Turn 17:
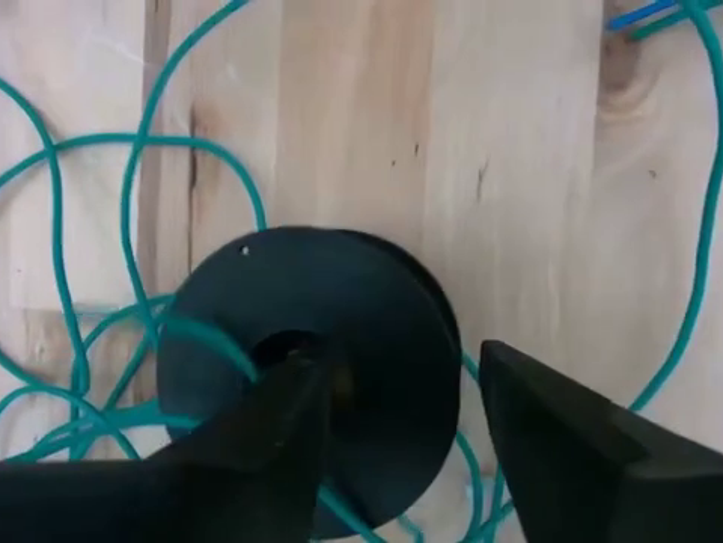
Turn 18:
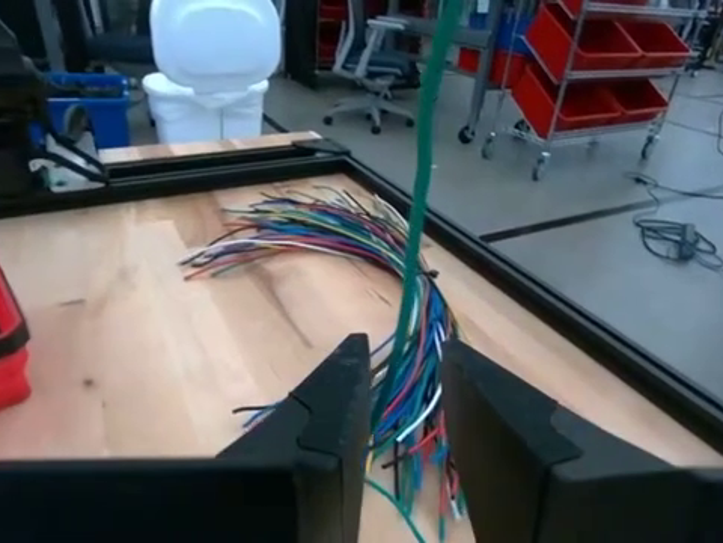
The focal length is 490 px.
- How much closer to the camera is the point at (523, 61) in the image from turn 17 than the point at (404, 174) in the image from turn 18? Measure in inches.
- 104.1 inches
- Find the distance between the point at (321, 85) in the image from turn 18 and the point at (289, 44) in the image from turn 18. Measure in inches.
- 16.9 inches
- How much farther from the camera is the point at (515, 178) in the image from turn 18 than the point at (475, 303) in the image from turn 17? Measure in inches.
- 107.5 inches
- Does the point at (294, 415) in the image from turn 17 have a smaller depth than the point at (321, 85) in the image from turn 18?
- yep
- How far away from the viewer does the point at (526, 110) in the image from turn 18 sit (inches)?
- 116.4 inches
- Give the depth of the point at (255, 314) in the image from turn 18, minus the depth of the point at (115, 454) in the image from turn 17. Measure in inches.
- 8.6 inches
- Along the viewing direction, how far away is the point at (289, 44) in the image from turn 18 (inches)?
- 168.2 inches
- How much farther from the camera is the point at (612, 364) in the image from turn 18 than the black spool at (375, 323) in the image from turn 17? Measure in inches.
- 9.7 inches
